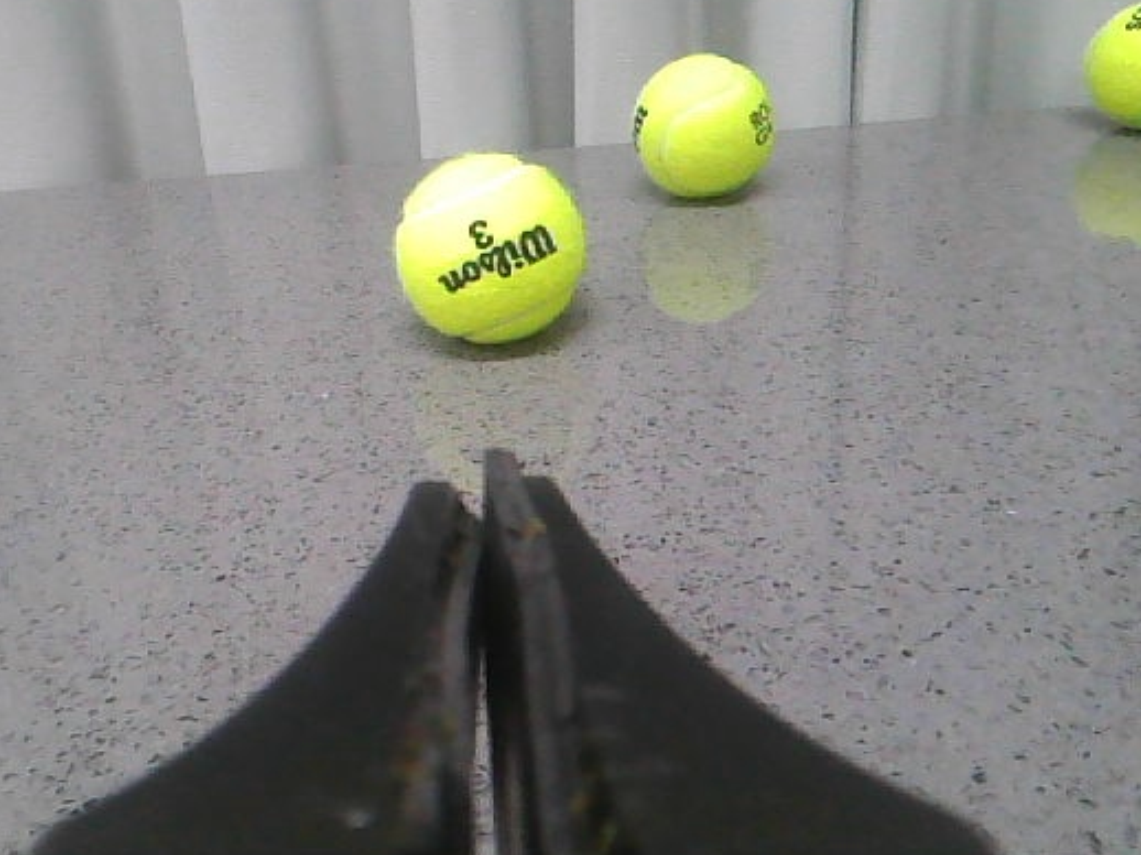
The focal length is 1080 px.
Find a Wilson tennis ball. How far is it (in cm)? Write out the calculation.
Position in the image: (490, 247)
Endpoints: (490, 153), (490, 344)
Size in the image = 344 - 153 = 191 px
Actual size ≈ 6.9 cm
Distance from the camera = focal length × actual size / size in the image = 1080 × 6.9 / 191 = 39.0 cm
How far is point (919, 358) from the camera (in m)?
0.357
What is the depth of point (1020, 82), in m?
0.657
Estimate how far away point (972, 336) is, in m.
0.367
